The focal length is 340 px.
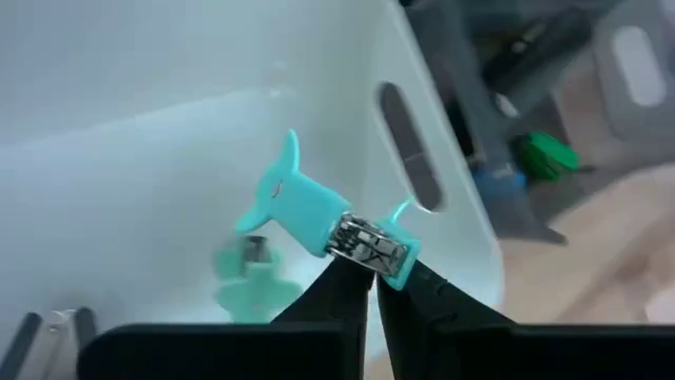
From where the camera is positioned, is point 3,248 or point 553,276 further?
point 553,276

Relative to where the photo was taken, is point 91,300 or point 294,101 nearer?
point 91,300

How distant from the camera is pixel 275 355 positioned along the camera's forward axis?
0.04m

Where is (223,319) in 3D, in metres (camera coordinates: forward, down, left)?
(0.177, 0.065, 0.061)

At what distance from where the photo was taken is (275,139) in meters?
0.21

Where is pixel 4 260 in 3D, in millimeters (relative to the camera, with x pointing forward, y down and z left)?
(143, 28, 142)

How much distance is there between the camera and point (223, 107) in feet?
0.66

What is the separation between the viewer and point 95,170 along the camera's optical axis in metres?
0.17

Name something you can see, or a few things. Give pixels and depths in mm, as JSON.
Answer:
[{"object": "teal staple remover", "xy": [306, 206], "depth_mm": 92}]

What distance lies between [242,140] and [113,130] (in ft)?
0.21

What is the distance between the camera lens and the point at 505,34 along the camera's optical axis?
286 mm

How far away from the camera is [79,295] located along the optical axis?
0.504 feet

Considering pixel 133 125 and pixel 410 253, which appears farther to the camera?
pixel 133 125

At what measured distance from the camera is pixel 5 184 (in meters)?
0.15

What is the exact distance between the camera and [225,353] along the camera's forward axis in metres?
0.04

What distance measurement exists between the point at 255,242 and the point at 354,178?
7.7cm

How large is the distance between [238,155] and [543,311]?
0.928 feet

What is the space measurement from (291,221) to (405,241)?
32mm
